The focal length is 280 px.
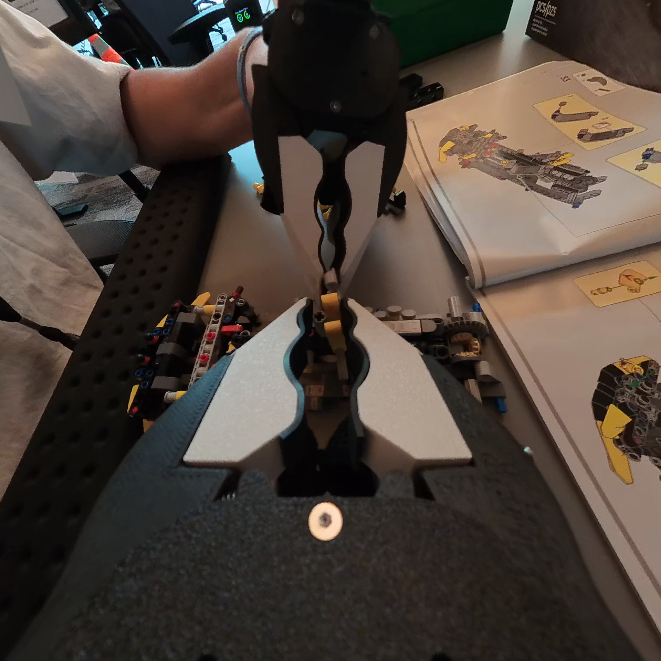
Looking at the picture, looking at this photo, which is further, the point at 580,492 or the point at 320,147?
the point at 320,147

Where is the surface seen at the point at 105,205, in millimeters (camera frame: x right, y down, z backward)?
(-1634, -908, -2017)

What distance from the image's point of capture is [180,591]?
42mm

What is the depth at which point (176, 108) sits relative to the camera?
0.296 meters

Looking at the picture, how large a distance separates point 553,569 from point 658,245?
0.770ft

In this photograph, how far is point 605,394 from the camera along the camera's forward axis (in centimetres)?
14.7

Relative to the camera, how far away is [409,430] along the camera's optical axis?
70 millimetres

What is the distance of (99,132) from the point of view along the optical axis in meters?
0.307

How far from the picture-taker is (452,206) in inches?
8.93

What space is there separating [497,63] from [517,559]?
488mm

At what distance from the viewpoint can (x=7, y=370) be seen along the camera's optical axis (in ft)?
0.798

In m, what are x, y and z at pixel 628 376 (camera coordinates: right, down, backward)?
(0.159, 0.024, -0.148)

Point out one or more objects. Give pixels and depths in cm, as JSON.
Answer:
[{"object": "yellow connector", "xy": [331, 304], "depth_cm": 13.7}]

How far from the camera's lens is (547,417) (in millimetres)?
148

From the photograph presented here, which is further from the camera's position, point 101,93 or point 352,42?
point 101,93

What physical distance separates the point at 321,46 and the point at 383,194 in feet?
0.260

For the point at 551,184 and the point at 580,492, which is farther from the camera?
the point at 551,184

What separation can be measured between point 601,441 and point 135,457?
196mm
